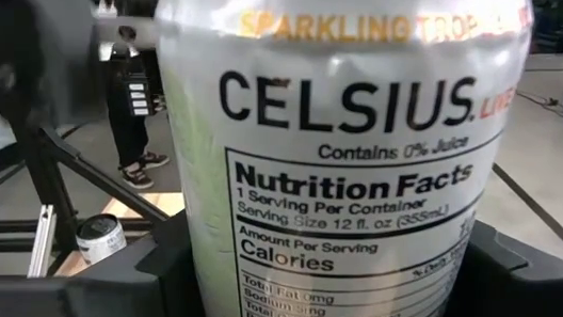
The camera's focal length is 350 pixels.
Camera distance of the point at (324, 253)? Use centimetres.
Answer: ~5.3 cm
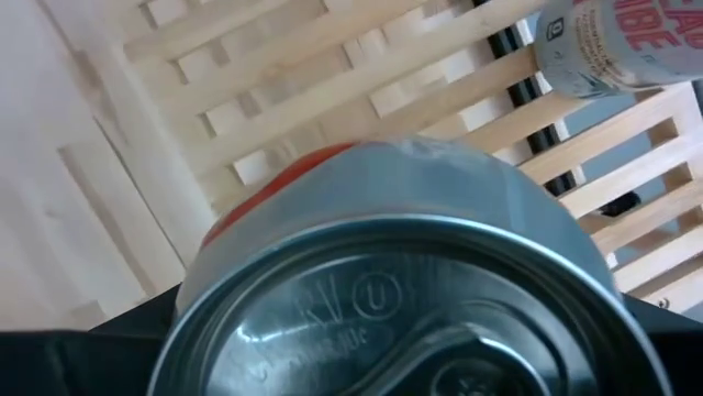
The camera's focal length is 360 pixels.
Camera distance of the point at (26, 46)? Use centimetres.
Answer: ~30.3 cm
